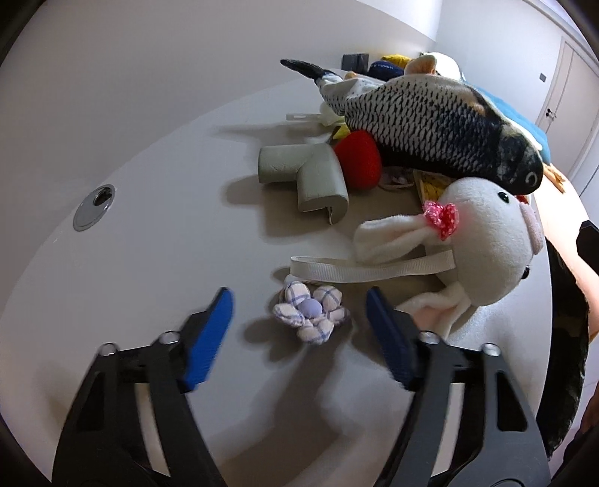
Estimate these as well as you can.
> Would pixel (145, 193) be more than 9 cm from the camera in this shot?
Yes
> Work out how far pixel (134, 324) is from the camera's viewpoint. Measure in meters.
0.115 m
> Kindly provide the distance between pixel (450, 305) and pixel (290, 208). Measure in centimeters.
12.9 cm
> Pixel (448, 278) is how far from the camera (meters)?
0.110 m
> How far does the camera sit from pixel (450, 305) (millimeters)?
101 mm
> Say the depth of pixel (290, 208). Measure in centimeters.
17.5 cm
